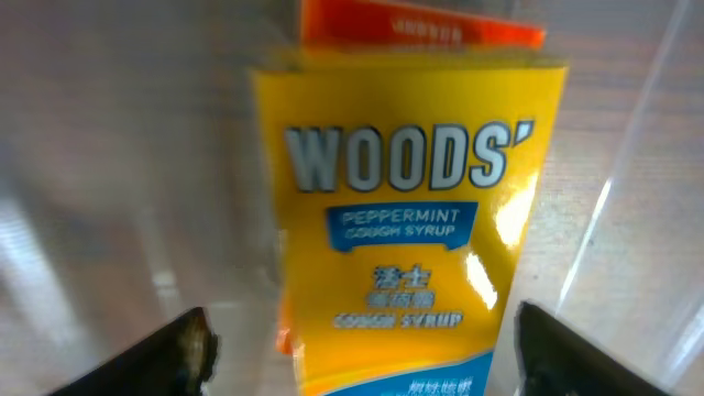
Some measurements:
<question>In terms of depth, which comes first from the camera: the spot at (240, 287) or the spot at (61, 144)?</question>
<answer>the spot at (61, 144)</answer>
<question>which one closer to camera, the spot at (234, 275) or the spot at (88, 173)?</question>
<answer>the spot at (88, 173)</answer>
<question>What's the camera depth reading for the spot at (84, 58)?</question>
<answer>approx. 14.2 cm</answer>
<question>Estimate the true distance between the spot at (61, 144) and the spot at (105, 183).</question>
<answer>approx. 2.3 cm</answer>
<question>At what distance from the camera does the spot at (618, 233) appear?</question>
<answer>approx. 18.6 cm</answer>
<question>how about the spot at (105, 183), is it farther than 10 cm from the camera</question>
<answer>yes</answer>
